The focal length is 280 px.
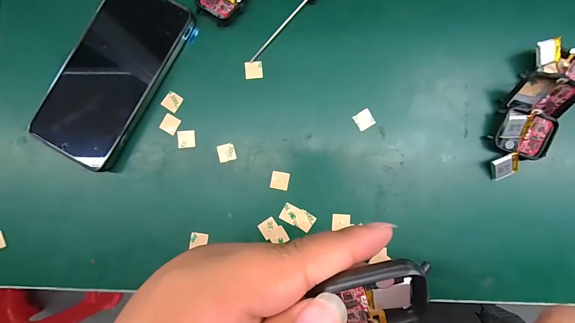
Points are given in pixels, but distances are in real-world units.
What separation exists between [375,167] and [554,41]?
0.565 feet

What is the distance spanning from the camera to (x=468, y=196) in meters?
0.243

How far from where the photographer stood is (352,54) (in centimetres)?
25.0

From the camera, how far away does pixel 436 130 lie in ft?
0.800

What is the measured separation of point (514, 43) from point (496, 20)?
2.6 cm

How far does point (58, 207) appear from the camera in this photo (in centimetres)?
25.5

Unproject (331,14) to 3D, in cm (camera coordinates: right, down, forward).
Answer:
(3.9, -13.0, 24.9)

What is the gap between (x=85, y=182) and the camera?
255mm

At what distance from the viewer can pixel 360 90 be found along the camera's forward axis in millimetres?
249

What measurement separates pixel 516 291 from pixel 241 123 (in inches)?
10.83

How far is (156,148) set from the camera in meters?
0.254

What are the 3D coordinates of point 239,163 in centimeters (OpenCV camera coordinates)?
(-4.3, 0.2, 25.1)

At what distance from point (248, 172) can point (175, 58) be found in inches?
4.77

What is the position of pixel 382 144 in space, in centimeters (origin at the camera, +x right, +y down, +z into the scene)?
(8.3, -1.5, 24.6)

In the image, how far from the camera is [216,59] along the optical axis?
0.835 ft

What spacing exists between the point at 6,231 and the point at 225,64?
9.91 inches

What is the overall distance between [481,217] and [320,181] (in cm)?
14.2

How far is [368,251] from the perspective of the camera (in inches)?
4.48
